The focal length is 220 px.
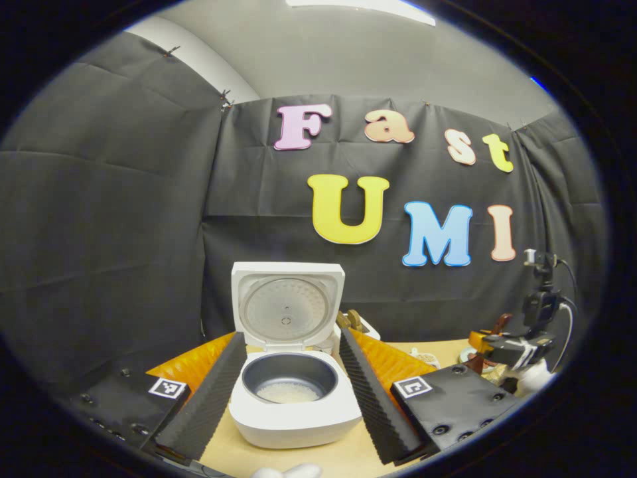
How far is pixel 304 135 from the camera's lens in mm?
1010

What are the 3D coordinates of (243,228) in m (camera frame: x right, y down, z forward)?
(-0.368, -0.062, 0.991)

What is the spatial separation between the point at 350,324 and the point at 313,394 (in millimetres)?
289

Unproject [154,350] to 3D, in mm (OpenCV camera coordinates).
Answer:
(-678, 545, 575)

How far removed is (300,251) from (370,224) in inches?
13.72

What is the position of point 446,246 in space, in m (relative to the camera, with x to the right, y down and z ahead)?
(0.627, 0.039, 0.901)

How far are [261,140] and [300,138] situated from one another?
0.216m

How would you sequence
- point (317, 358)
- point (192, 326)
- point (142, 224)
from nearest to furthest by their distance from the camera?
1. point (317, 358)
2. point (142, 224)
3. point (192, 326)

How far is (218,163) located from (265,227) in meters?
0.522

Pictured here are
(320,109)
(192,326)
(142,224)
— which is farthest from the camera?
(320,109)

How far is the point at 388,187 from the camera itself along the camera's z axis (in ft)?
3.074

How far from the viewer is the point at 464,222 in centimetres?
88.1

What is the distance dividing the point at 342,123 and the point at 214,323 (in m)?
1.435

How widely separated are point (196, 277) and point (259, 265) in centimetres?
66.3

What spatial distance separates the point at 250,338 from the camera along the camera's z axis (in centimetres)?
49.6

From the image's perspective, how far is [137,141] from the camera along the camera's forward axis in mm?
533

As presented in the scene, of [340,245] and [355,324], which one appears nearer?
[355,324]

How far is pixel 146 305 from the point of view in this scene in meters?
0.602

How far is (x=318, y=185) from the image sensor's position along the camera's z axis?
96.7cm

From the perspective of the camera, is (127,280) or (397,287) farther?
(397,287)

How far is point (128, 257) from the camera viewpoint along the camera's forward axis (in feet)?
1.807

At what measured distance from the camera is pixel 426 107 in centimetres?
91.2

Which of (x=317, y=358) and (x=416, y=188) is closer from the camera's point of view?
(x=317, y=358)
